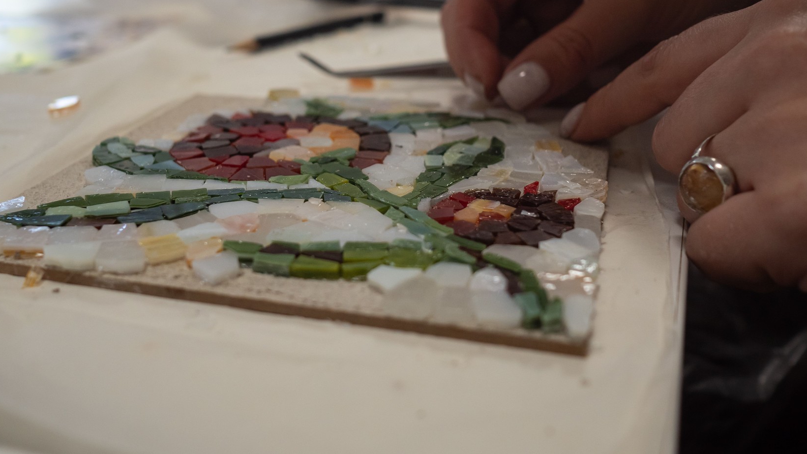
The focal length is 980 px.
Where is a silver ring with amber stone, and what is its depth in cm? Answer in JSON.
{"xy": [705, 181], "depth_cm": 30.4}
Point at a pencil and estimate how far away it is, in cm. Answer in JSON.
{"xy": [306, 32], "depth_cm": 57.0}
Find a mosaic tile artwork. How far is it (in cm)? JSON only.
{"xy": [334, 211], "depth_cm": 32.1}
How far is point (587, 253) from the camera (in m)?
0.298
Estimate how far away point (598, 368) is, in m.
0.264
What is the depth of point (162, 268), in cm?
29.7
